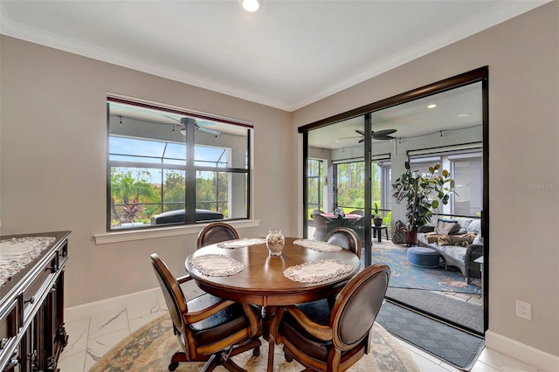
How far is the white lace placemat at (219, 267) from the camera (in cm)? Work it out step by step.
Opposite edges: (191, 265), (243, 265)
Physical span ≈ 36.0 cm
Span in pixels = 243 − 191 = 52 px
Focal length ≈ 240 px
Distance from the camera = focal length × physical span / span in pixels = 240 × 36.0 / 52 = 166.2 cm
